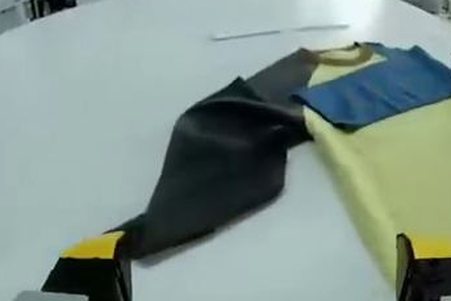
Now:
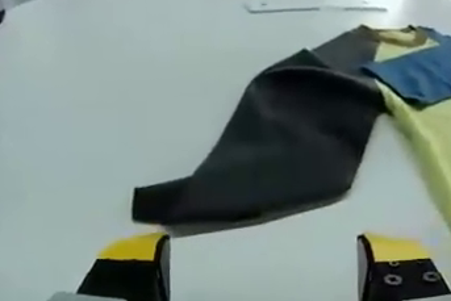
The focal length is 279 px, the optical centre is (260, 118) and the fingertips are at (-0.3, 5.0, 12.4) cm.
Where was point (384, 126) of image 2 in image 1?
[307, 155]
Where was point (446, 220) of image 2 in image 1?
[366, 245]
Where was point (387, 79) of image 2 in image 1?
[316, 105]
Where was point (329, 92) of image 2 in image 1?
[253, 123]
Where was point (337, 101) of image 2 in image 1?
[260, 132]
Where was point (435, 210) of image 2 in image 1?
[357, 236]
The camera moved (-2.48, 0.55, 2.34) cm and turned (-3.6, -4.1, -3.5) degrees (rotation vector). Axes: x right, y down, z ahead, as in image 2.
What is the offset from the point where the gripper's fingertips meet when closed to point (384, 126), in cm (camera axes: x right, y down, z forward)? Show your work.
Match in image 1: (307, 155)
Lens distortion: too large to triangulate
Depth by eye ≈ 24.0 cm
Right of the camera ≈ 11.4 cm
Down from the camera ≈ 0.8 cm
From the fingertips = (right, down, depth) − fingertips = (11.4, 0.8, 24.0) − (-0.3, 5.0, 12.4) = (11.7, -4.2, 11.6) cm
Between the fingers? no
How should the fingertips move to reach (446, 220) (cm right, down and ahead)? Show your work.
Match in image 1: (366, 245)
Lens distortion: too large to triangulate
Depth by eye ≈ 16.4 cm
Right of the camera ≈ 13.8 cm
Down from the camera ≈ 7.6 cm
From the fingertips = (right, down, depth) − fingertips = (13.8, 7.6, 16.4) − (-0.3, 5.0, 12.4) = (14.1, 2.6, 4.0) cm
Between the fingers? no
